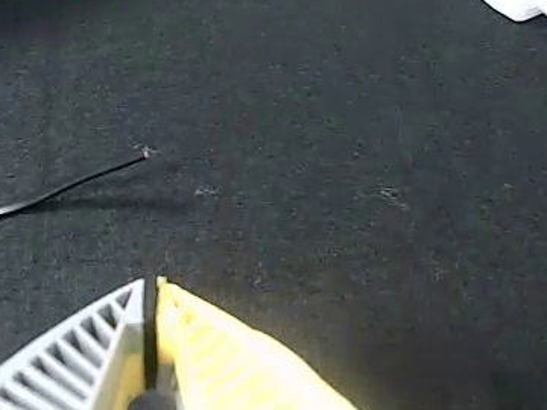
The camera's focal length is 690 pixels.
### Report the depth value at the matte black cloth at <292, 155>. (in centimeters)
It's about 25.9 centimeters away.

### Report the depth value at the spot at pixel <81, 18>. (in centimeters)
It's about 33.8 centimeters away.

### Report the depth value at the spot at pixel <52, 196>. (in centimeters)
It's about 26.6 centimeters away.

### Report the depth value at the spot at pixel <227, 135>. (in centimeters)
It's about 27.1 centimeters away.

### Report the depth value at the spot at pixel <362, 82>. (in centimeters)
It's about 27.6 centimeters away.

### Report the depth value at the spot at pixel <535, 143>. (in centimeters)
It's about 24.4 centimeters away.

